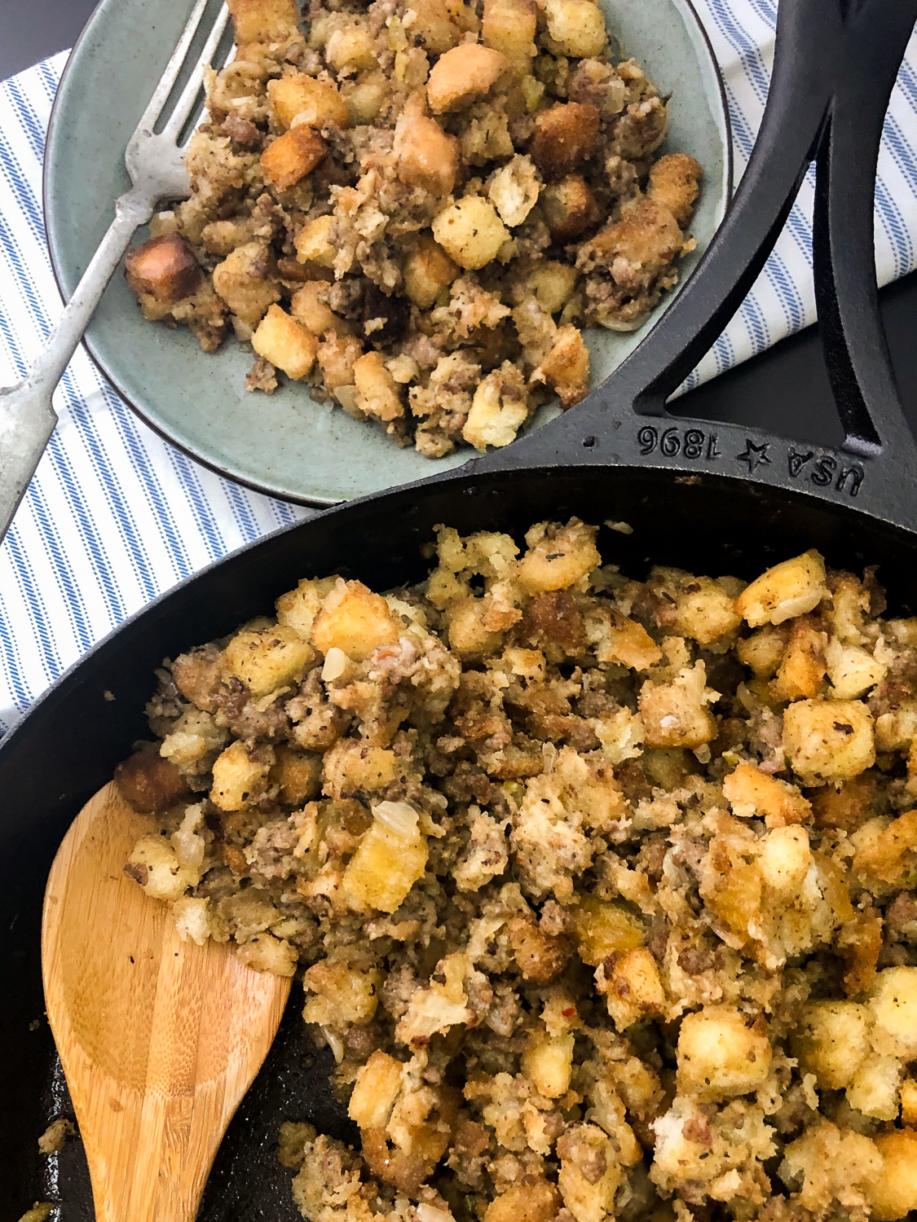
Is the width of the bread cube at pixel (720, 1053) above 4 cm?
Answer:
nope
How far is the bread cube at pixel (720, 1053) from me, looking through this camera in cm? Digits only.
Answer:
28.2
